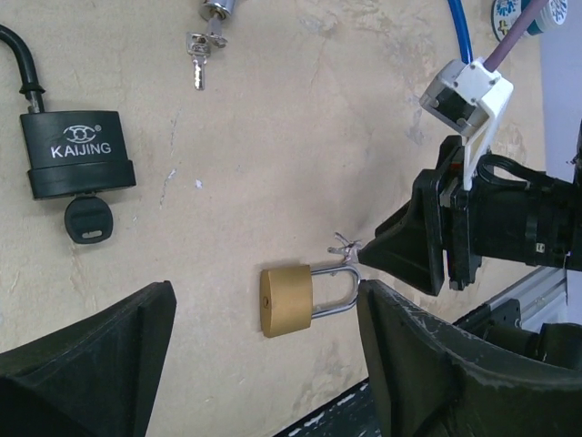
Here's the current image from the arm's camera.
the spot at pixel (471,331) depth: 20 inches
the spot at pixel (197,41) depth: 11 inches
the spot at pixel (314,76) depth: 14 inches
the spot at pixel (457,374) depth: 3 inches
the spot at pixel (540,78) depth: 25 inches
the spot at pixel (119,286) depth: 10 inches
